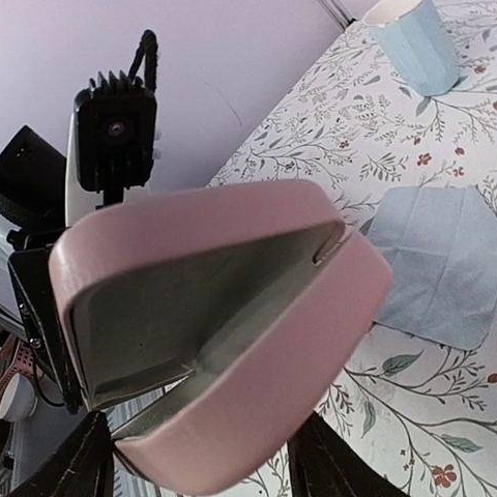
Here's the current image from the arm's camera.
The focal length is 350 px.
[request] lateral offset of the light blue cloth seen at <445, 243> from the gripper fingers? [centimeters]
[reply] 19.6 cm to the right
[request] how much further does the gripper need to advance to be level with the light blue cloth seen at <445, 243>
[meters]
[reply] About 0.149 m
